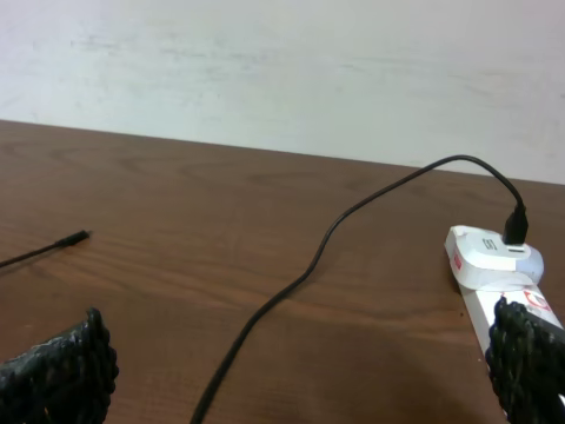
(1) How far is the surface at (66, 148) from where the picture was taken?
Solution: About 0.598 m
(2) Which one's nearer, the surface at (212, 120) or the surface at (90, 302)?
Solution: The surface at (90, 302)
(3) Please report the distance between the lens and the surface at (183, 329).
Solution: About 0.307 m
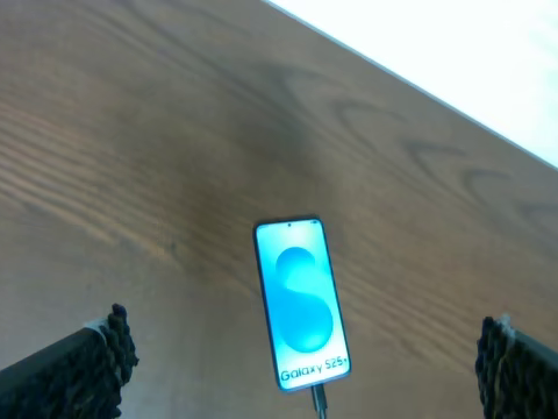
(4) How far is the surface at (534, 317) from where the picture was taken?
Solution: About 0.459 m
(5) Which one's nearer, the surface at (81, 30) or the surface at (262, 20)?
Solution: The surface at (81, 30)
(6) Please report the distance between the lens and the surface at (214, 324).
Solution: About 0.346 m
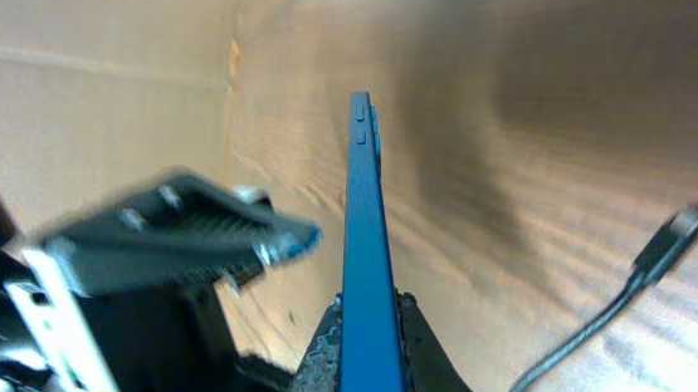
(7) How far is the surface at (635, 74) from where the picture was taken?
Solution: About 0.166 m
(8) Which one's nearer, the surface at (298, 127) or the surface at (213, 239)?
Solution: The surface at (213, 239)
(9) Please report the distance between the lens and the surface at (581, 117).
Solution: About 0.187 m
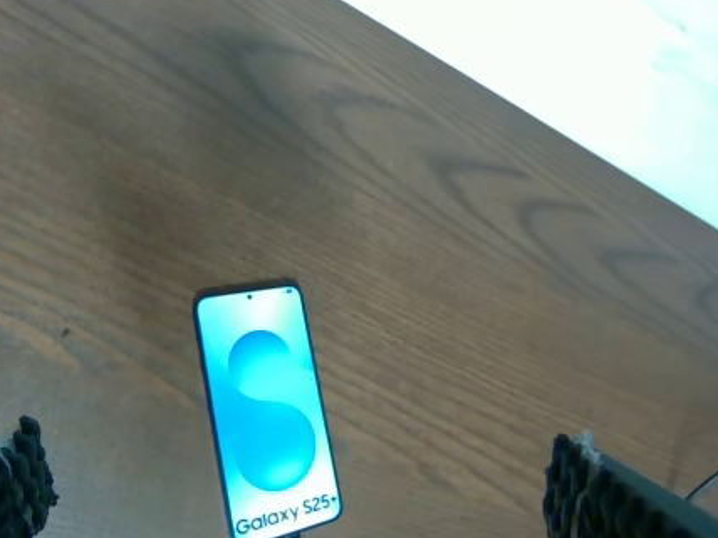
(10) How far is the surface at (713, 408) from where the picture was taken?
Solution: About 0.566 m
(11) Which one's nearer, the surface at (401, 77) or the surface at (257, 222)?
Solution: The surface at (257, 222)
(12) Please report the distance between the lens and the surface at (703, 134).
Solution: About 0.521 m
